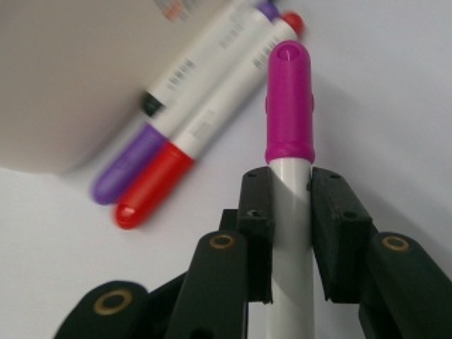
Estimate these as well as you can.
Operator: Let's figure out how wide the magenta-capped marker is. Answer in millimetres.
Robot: 16 mm
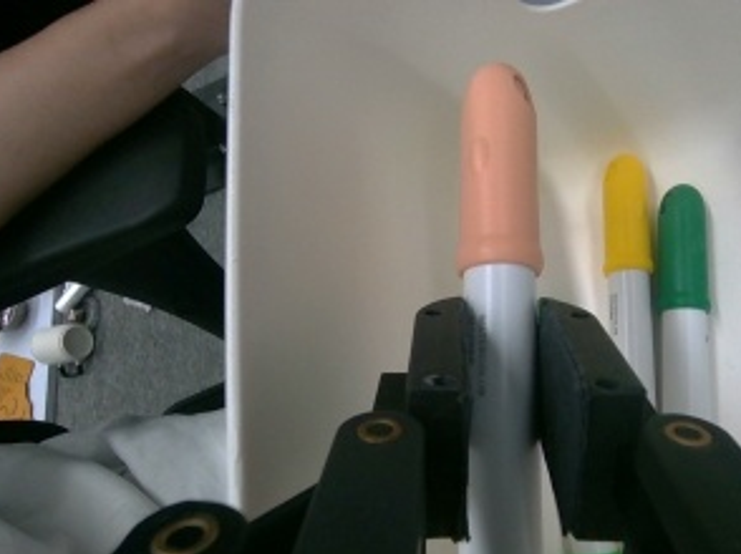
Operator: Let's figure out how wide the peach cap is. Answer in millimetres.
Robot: 14 mm
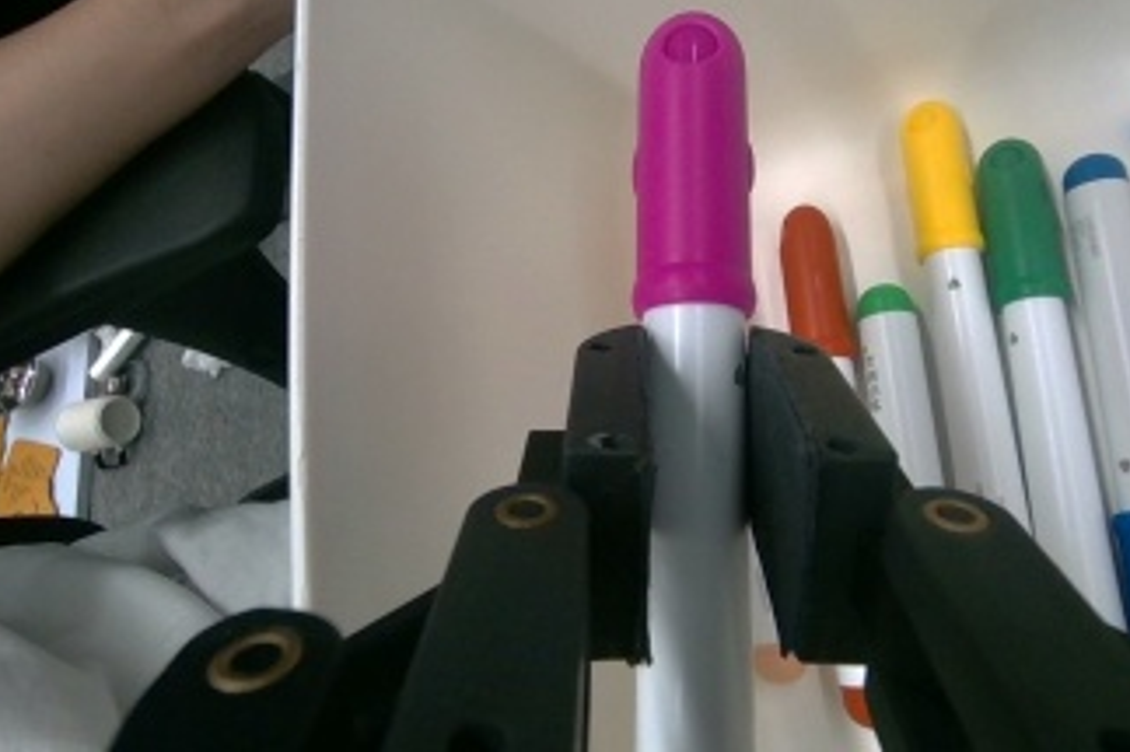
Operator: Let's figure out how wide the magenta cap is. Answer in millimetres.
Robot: 17 mm
